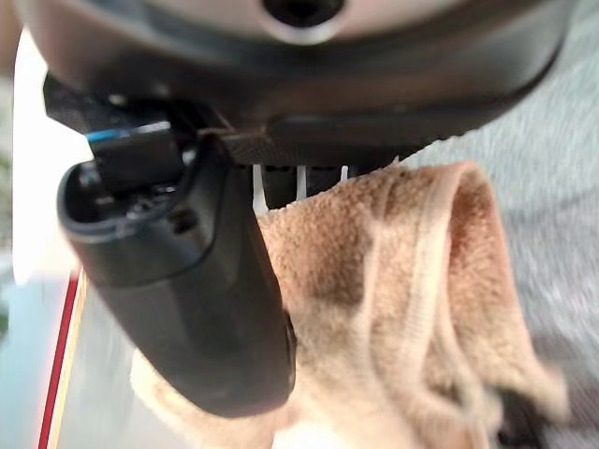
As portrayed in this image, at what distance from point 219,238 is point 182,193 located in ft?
0.050

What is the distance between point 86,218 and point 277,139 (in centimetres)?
5.1

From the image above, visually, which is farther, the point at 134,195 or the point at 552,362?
the point at 552,362

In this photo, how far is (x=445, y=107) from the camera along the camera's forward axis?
0.199 feet

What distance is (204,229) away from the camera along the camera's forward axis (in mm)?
70

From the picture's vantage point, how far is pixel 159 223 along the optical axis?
2.52 inches

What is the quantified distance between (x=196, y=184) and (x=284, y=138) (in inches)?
0.94

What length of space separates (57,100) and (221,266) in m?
0.052

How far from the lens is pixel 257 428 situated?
123 mm

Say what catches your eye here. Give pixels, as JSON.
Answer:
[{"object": "towelling", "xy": [401, 300]}]

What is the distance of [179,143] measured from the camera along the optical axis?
0.065m

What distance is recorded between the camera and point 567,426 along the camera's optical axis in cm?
11.2

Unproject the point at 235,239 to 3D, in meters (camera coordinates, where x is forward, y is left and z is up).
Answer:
(0.078, 0.017, -0.002)

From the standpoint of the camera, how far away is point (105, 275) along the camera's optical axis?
0.234 feet

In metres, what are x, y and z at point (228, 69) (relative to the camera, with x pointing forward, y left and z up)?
(0.053, 0.013, 0.031)

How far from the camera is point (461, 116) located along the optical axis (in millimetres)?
62

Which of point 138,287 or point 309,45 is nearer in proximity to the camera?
point 309,45

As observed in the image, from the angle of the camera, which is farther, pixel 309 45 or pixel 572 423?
pixel 572 423
